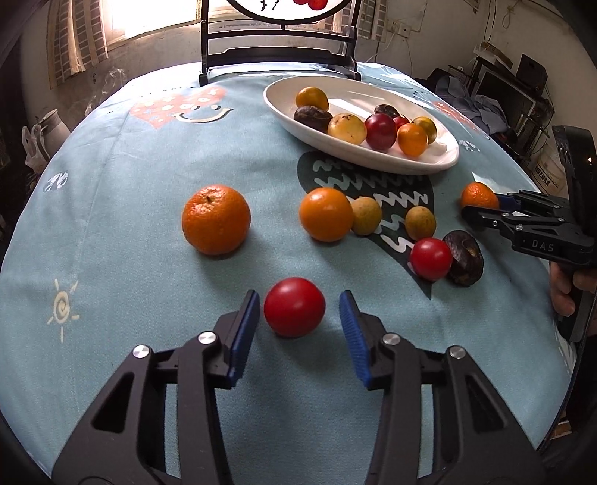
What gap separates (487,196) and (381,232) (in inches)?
4.93

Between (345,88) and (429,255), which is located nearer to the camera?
(429,255)

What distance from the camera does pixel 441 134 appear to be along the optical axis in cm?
25.7

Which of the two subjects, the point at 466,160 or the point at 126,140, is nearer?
the point at 126,140

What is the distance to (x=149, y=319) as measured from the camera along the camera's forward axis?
0.108 metres

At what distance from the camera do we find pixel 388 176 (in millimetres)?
212

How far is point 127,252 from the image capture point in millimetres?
130

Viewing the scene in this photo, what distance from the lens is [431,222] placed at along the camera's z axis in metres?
0.153

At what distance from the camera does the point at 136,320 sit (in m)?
0.105

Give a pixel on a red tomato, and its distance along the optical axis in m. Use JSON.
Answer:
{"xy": [294, 306], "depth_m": 0.102}

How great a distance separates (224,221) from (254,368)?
0.082 m

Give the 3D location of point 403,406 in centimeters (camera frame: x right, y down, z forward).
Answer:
(2.8, 4.6, 4.4)

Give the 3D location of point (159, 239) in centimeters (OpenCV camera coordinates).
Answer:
(-9.7, 0.2, 14.0)

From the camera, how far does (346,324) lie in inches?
3.99

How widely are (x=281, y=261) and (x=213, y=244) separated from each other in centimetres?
4.3

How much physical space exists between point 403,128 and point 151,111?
1.104 ft

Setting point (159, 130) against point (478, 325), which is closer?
point (478, 325)

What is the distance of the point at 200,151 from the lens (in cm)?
20.0
